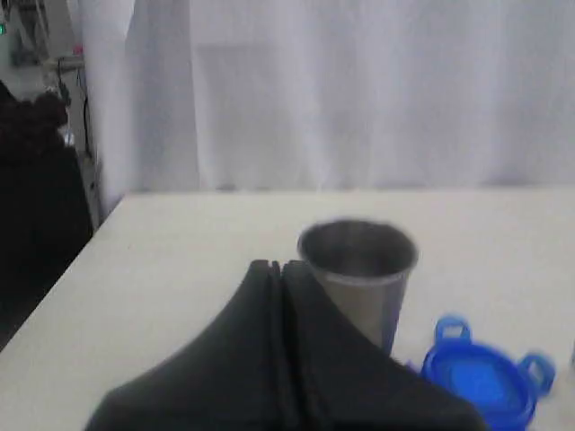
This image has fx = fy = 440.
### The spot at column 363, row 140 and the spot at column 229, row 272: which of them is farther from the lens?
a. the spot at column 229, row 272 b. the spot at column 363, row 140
b. the spot at column 363, row 140

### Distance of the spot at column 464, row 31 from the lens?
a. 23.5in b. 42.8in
a. 23.5in

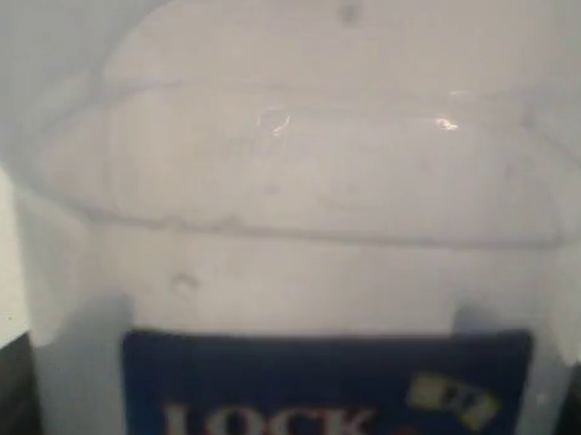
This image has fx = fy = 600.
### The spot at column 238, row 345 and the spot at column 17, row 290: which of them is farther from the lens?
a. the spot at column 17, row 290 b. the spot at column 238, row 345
a. the spot at column 17, row 290

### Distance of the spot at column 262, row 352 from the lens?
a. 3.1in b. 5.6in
a. 3.1in

